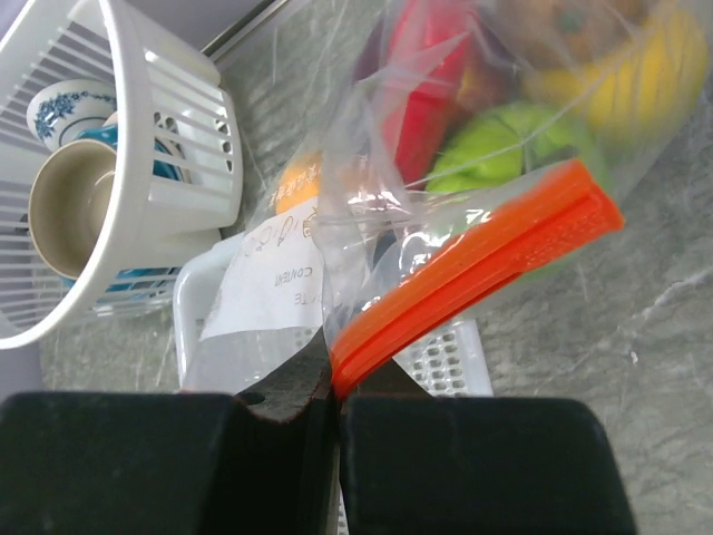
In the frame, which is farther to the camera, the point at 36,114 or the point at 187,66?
the point at 36,114

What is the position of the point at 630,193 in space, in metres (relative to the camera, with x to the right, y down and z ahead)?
(0.184, -0.050, 0.301)

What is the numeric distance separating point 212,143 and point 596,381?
415 mm

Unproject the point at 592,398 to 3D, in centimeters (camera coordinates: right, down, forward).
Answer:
(16.1, 9.5, 30.9)

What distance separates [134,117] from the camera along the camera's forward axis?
1.151ft

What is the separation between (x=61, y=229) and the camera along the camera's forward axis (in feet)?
1.576

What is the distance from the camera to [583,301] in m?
0.315

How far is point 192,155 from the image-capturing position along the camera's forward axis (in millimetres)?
425

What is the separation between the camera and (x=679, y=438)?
0.927 feet

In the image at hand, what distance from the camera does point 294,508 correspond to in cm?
6.1

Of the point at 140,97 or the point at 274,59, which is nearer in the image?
the point at 140,97

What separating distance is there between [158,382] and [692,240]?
583 mm

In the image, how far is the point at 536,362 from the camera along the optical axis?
330 mm

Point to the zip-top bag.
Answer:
(479, 250)

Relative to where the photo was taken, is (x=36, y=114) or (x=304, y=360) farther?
(x=36, y=114)

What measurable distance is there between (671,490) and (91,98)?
2.215ft

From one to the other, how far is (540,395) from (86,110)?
0.576 metres

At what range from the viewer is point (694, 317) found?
282 mm
